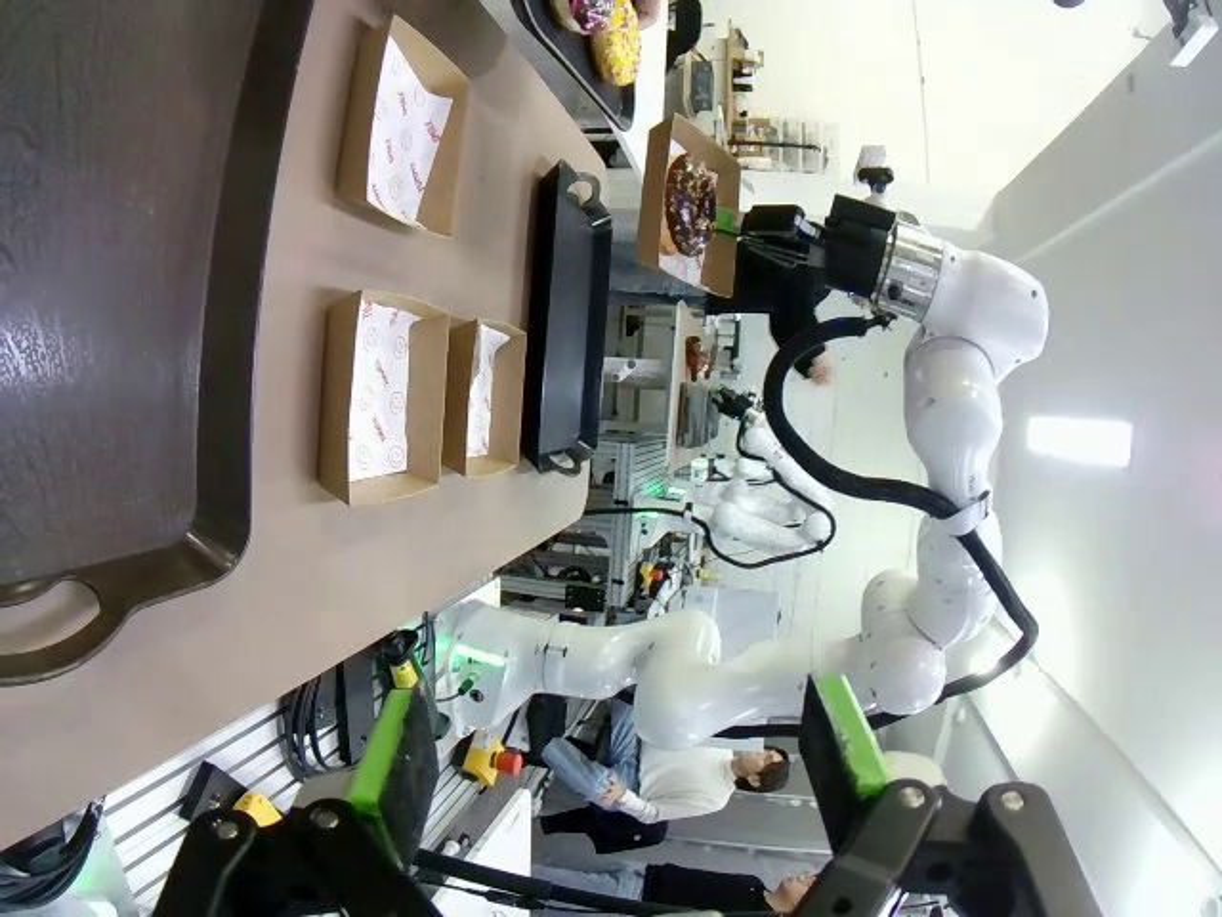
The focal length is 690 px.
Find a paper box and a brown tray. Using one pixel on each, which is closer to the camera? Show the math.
Paper box: pixel (379, 430), depth ≈ 51.3 cm
Brown tray: pixel (146, 109), depth ≈ 24.7 cm
Comparison: 24.7 < 51.3
Closer: brown tray
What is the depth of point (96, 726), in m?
0.255
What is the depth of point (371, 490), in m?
0.495
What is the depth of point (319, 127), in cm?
38.8
